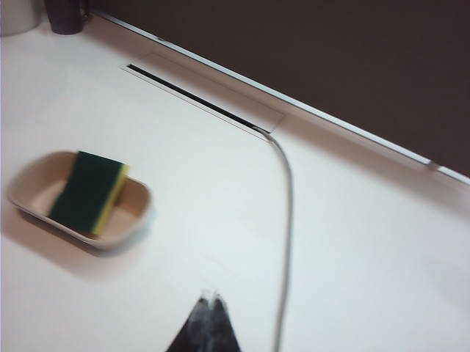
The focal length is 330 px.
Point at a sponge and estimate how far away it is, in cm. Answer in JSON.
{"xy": [82, 207], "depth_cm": 44.5}
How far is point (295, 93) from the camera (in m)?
0.70
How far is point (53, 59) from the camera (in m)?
0.75
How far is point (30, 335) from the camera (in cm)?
37.2
